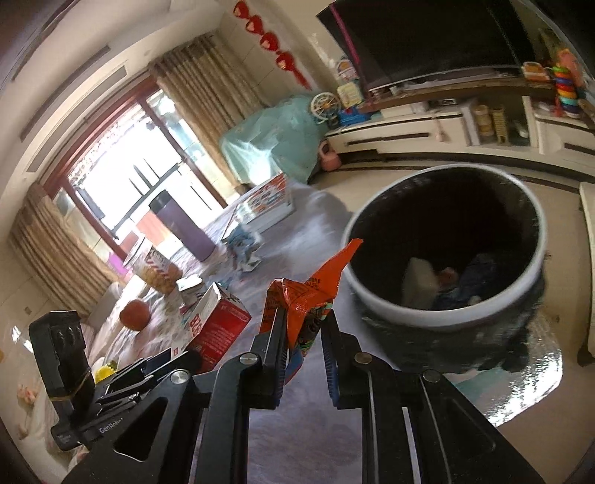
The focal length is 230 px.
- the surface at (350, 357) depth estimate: 0.08 meters
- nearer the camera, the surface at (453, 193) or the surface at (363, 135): the surface at (453, 193)
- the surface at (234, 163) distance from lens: 2.10 meters
